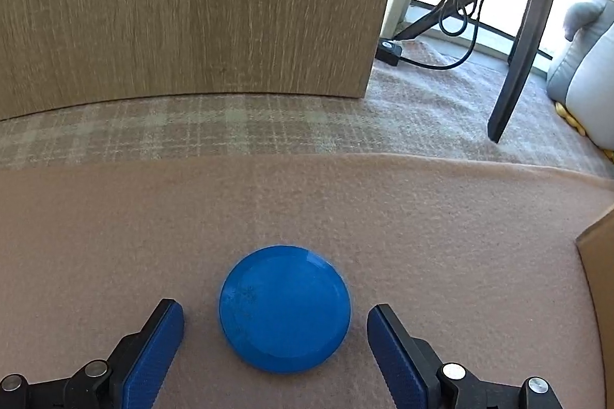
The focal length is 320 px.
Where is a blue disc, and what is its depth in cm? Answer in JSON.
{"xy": [283, 302], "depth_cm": 11.5}
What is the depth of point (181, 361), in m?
0.111
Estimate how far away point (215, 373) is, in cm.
11.0
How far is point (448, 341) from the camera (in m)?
0.123
